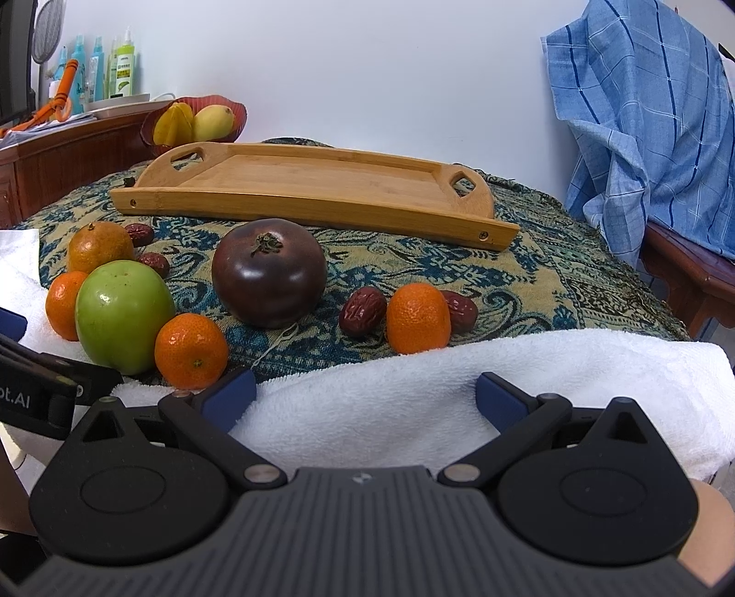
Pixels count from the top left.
The estimated depth of point (x=148, y=117) from the camera is 54cm.
The distance between the lens and point (x=285, y=456) is 11cm.
Of point (x=371, y=238) and point (x=215, y=346), the more distant from the viewpoint is point (x=371, y=238).
How much farther point (x=261, y=308) is than point (x=400, y=397) from the camera: 3cm.
A straight line from point (x=261, y=308) to point (x=285, y=456) would be 8cm long.
Relative to the camera, point (x=359, y=255) sits at a depth of 25cm.
Taking depth into account, point (x=400, y=397) and point (x=359, y=255) are 14cm apart.
Measured in 3D, the distance from point (x=215, y=346) to point (x=371, y=238) is 16cm.
